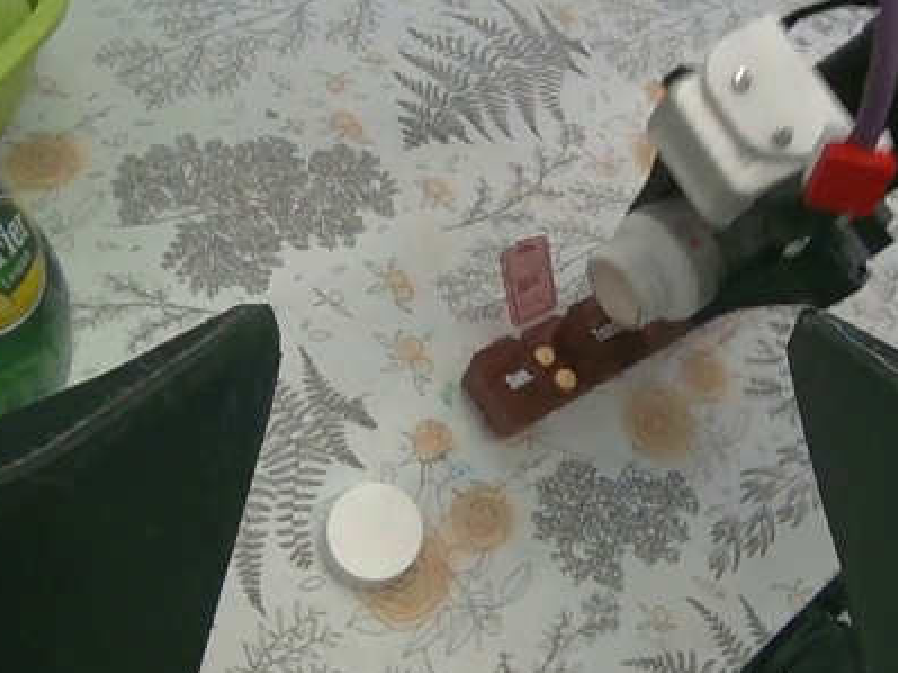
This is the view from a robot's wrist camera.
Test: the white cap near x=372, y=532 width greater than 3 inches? No.
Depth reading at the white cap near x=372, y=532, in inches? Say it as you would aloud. Fourteen inches.
